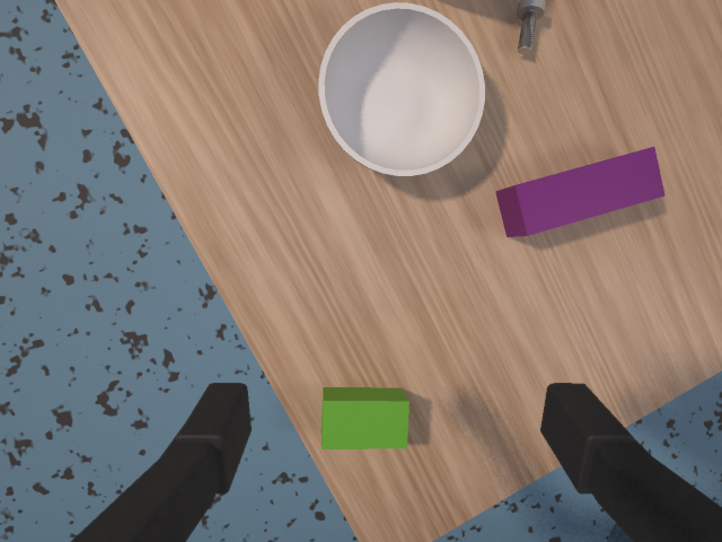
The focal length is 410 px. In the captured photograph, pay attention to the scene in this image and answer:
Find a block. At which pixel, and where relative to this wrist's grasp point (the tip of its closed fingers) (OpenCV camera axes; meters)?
(364,418), offset (-0.008, 0.043, 0.113)

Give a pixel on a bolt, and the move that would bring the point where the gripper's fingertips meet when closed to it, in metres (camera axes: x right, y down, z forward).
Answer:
[528,24], offset (0.087, -0.182, 0.123)

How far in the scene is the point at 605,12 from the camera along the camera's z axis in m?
0.254

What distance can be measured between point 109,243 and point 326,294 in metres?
0.125

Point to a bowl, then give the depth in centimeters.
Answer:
(402, 89), 23.9 centimeters

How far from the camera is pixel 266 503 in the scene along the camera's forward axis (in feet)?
0.814

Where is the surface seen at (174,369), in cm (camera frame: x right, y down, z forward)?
(-10.8, 5.7, 23.8)

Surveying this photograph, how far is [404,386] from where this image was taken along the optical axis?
9.97 inches

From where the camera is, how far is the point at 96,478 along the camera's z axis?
23.7 centimetres

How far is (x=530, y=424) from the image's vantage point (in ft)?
0.865

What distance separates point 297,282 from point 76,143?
0.467 feet

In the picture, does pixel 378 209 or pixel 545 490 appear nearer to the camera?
pixel 378 209

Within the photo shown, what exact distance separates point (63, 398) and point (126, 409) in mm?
35

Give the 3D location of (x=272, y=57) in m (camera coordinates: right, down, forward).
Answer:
(-0.050, -0.122, 0.234)

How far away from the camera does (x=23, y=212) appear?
22.5cm

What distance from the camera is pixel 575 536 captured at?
0.272m

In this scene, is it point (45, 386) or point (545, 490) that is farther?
point (545, 490)

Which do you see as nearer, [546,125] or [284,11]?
[284,11]

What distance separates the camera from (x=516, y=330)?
0.850 ft

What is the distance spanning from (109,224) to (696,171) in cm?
36.2
